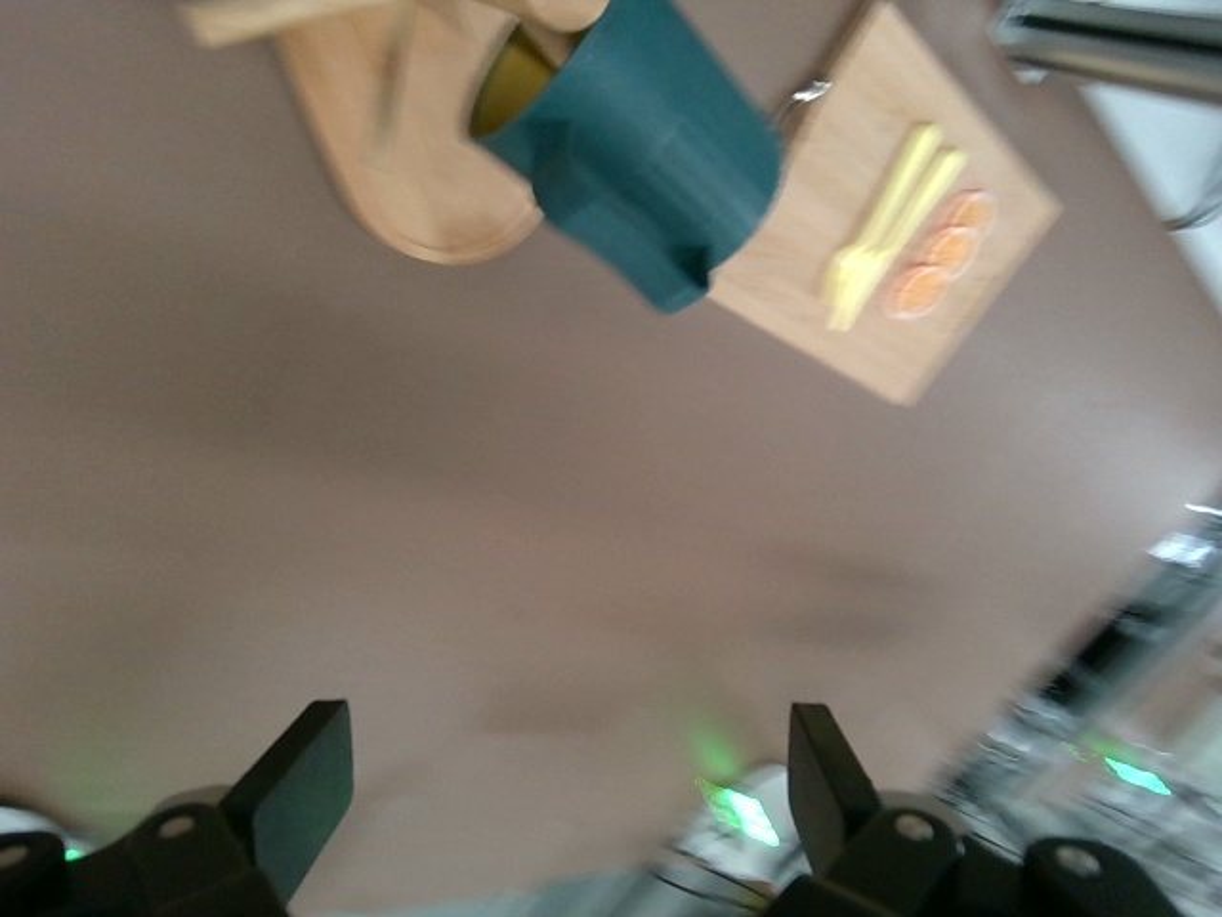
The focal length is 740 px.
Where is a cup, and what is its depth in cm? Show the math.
Location: (650, 165)
Opposite edges: (545, 219), (720, 65)
Apparent size = √((720 − 545)² + (219 − 65)²) = 233 px
True size ≈ 8.0 cm
Distance from the camera = focal length × true size / apparent size = 740 × 8.0 / 233 = 25.4 cm
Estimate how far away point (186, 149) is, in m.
0.401
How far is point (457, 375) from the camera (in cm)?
55.3
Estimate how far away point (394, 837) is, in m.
0.860
